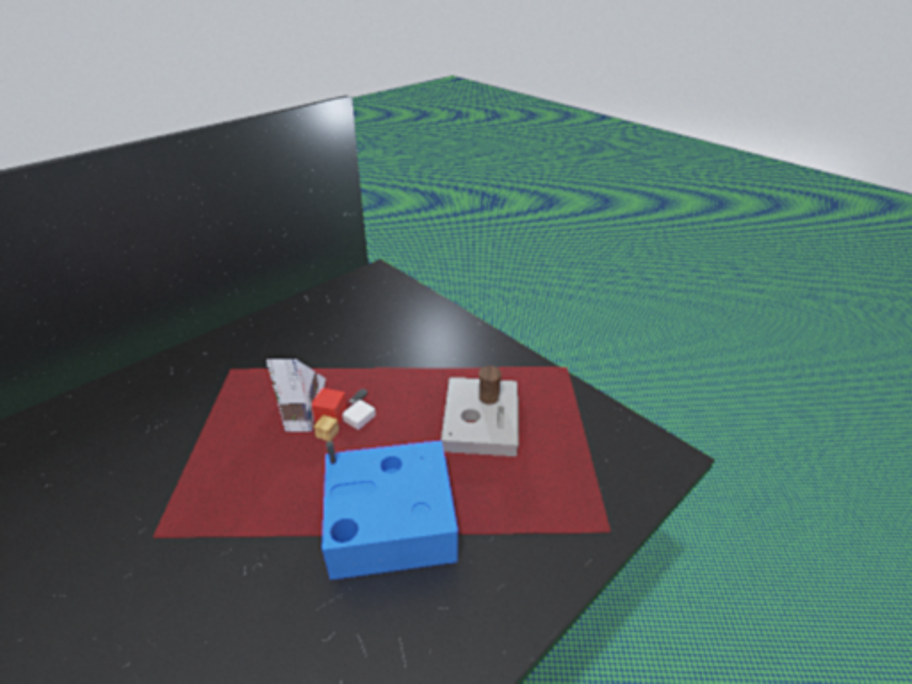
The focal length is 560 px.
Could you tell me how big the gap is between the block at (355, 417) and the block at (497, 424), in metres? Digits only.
0.129
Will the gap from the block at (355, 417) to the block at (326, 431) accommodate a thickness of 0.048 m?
No.
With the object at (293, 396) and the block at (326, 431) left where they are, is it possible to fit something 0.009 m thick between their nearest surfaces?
Yes.
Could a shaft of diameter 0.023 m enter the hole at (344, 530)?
Yes.
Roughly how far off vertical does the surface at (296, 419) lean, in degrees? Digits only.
0
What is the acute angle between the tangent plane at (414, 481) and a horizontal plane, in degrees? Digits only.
0
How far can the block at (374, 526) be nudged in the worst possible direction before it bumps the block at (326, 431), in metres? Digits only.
0.093
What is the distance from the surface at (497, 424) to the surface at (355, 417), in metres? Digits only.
0.251
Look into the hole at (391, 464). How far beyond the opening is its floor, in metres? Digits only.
0.030
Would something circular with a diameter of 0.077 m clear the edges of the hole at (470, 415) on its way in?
No.
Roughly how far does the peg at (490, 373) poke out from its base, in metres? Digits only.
0.058
